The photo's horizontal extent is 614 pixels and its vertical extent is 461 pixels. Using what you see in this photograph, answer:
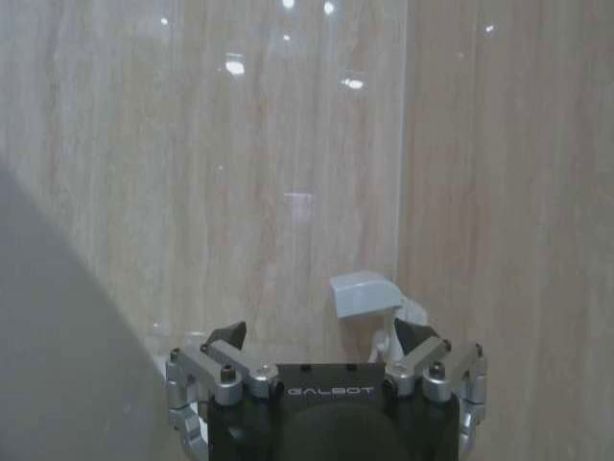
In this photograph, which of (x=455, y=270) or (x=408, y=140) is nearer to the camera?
(x=455, y=270)

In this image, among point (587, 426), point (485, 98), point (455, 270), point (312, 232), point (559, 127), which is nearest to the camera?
point (587, 426)

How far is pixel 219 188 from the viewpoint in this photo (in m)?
0.609

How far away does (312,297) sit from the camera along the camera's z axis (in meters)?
0.599

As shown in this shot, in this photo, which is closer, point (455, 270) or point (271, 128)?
point (455, 270)

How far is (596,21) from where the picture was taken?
257 millimetres

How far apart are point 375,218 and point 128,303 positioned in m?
0.489

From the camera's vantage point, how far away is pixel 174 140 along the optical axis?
0.609m

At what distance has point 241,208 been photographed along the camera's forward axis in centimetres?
60.8

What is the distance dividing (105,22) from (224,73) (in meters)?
0.246

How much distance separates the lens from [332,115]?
0.625 m

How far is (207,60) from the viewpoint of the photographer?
0.618m

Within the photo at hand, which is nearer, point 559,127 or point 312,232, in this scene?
point 559,127

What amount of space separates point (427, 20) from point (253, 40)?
0.341 m

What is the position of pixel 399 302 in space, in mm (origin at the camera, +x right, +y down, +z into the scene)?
(136, 76, 482)

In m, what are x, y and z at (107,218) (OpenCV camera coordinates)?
(-0.388, -0.026, 0.591)

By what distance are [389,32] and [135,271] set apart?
0.620 meters

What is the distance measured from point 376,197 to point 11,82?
28.19 inches

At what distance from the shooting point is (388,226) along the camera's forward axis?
615mm

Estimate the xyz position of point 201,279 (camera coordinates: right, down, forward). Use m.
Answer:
(-0.210, 0.061, 0.598)

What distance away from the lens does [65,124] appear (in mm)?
592

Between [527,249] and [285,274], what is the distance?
1.296 ft

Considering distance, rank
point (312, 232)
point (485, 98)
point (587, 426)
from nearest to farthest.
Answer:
1. point (587, 426)
2. point (485, 98)
3. point (312, 232)
